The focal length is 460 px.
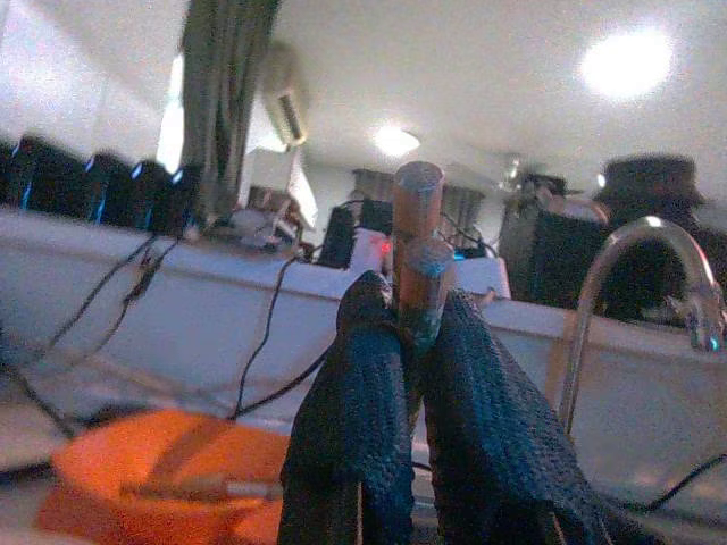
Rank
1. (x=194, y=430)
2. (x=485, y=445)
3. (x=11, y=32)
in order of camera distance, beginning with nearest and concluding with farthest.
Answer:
1. (x=485, y=445)
2. (x=194, y=430)
3. (x=11, y=32)

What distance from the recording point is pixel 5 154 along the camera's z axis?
1.981 feet

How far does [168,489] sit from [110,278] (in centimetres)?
30.2

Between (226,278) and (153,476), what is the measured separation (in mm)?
229

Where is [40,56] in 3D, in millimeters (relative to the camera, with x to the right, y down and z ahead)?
(-568, -377, 794)

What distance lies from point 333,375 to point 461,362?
0.066 ft

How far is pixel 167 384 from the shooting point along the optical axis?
537 millimetres

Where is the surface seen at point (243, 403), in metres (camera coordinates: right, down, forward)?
(-0.141, 0.154, 0.528)

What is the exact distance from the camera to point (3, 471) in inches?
15.21

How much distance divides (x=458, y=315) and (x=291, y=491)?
0.040m

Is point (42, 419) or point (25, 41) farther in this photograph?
point (25, 41)

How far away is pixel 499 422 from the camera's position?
6.1 cm

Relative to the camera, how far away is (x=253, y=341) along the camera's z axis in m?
0.546

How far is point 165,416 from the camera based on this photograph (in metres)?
0.440

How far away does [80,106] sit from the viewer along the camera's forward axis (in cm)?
90.2

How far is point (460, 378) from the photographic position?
6.8 cm

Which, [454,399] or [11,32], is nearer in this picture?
[454,399]

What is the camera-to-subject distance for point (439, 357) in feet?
0.249

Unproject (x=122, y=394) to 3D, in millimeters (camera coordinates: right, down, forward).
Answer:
(-285, 146, 533)

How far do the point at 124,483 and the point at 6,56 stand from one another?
2.421ft

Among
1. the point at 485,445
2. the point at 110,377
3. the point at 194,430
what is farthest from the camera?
the point at 110,377

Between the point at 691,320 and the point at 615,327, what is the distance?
0.214 metres

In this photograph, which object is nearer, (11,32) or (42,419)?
(42,419)
